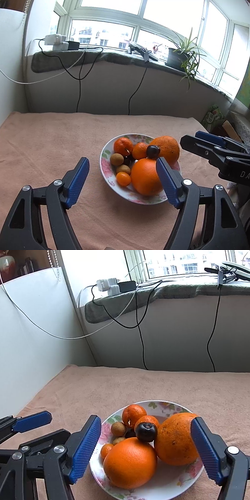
The estimated depth of the dark plum seen at (146, 432) from the camera is 0.177m.
From the lens, the spot at (27, 451) is about 0.094m away.
The scene depth at the floral plate seen at (164, 494) is 0.141m.
The range from the camera to the spot at (72, 350) is 0.600m.
For the spot at (137, 260) versus the spot at (64, 280), closer to the camera is the spot at (64, 280).
